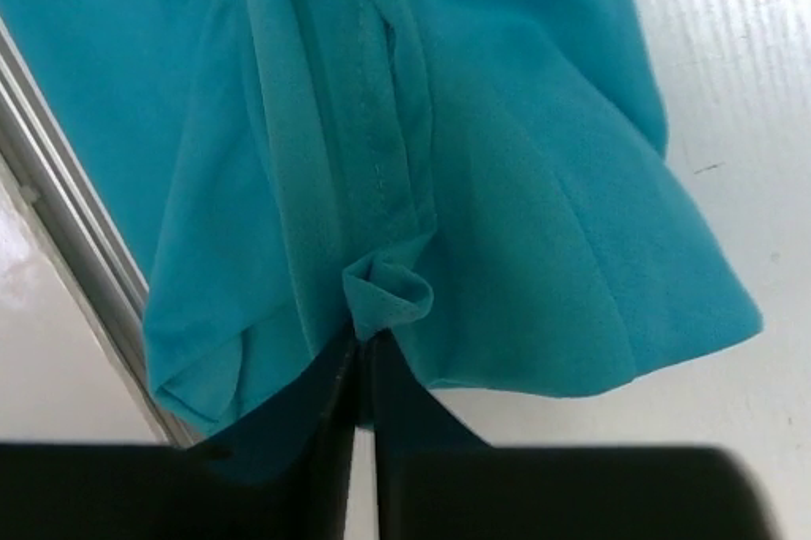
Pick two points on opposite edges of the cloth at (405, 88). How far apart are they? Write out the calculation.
Physical span ≈ 20.0 cm
Opposite edges: (98, 192), (634, 11)
Span in the image = √((634 - 98)² + (192 - 11)²) = 566 px
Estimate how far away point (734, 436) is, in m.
0.23
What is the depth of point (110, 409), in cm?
29.7
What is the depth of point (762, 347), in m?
0.21
